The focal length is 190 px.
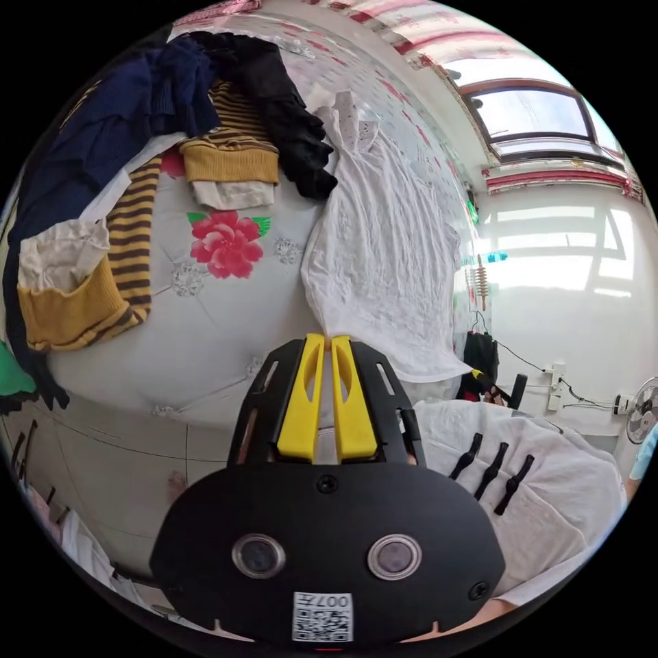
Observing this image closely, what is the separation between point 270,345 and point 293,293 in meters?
0.074

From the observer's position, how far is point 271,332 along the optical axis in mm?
230

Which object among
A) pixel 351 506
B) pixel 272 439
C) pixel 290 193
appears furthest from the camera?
pixel 290 193

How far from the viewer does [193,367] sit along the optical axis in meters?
0.174

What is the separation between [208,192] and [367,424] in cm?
26.1

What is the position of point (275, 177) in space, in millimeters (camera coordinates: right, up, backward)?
(-73, 211, -202)

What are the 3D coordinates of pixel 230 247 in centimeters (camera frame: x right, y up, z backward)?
(-11.6, 10.1, -19.3)

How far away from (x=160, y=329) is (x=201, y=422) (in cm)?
11.9

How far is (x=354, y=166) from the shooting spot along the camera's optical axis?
296mm

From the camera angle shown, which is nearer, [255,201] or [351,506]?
[351,506]

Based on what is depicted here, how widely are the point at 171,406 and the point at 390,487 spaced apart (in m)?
0.232

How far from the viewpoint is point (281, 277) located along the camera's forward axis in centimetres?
23.7

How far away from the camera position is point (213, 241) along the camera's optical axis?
0.588 ft

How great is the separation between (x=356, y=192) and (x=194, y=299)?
338 millimetres

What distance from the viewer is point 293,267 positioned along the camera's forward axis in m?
0.247

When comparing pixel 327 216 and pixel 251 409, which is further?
pixel 327 216

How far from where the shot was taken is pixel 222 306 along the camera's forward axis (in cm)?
19.1

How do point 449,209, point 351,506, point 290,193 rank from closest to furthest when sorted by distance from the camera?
point 351,506
point 290,193
point 449,209

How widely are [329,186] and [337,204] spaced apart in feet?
0.107

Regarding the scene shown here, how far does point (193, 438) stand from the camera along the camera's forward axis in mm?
840

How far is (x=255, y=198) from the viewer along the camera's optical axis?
0.644 ft

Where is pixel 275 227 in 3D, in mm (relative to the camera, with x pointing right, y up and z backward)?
(-73, 143, -226)

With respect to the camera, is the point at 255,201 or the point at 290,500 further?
the point at 255,201
